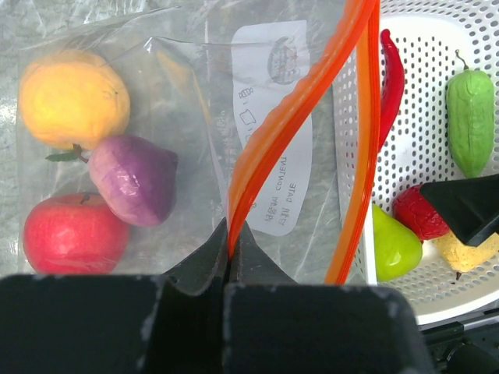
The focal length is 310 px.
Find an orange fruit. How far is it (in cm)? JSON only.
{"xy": [74, 97], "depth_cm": 22.4}
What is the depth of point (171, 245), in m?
0.33
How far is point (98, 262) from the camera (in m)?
0.25
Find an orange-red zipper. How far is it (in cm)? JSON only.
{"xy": [288, 128], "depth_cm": 11.5}
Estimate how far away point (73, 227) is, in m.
0.23
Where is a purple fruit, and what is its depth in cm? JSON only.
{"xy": [133, 175], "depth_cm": 21.7}
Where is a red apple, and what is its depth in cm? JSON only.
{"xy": [74, 233], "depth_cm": 23.2}
